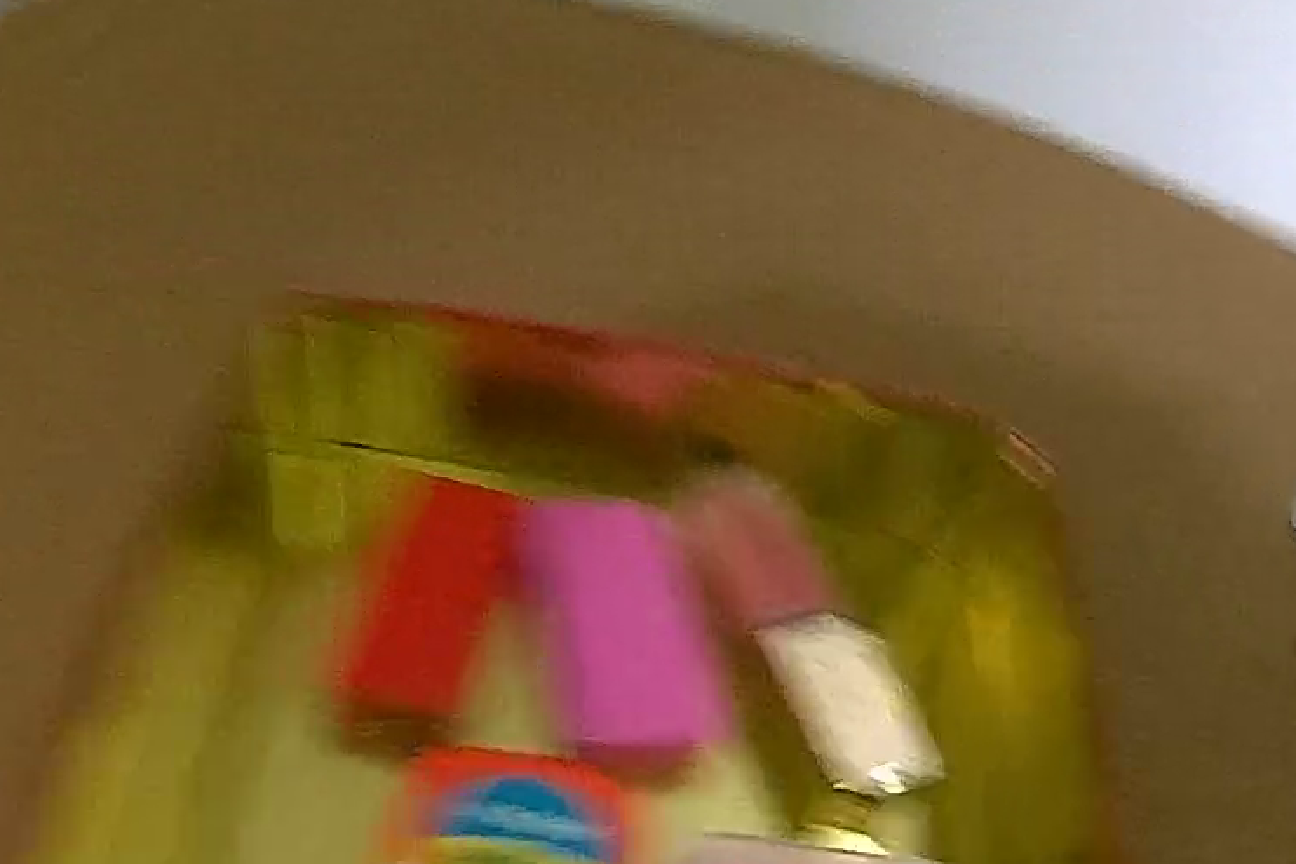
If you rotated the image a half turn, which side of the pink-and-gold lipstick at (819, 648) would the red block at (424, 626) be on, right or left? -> Right
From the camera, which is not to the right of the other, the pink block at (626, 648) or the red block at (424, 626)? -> The red block
